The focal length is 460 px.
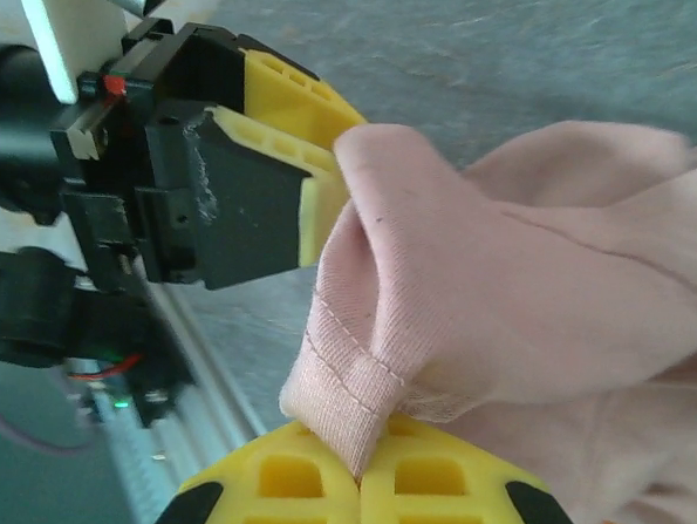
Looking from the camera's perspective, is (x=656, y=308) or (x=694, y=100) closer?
(x=656, y=308)

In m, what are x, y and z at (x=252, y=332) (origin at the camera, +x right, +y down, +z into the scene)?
(-0.078, 0.057, 0.377)

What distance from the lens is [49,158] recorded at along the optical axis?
15.1cm

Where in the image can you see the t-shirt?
(545,299)

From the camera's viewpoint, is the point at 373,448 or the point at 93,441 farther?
the point at 93,441

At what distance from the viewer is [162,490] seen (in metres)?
0.385

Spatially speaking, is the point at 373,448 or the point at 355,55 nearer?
the point at 373,448

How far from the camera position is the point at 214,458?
362 mm

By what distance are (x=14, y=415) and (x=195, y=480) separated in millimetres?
652

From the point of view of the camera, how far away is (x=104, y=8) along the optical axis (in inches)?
5.47

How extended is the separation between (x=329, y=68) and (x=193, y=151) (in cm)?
31.5

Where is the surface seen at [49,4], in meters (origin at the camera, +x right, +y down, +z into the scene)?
(-0.079, -0.068, 0.122)

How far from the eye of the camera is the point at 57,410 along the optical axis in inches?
20.26

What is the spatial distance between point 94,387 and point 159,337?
0.368 feet

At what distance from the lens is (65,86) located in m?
0.136

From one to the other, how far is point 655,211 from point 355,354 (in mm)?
140

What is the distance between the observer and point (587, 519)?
16.8 centimetres

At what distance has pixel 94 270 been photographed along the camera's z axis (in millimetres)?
154
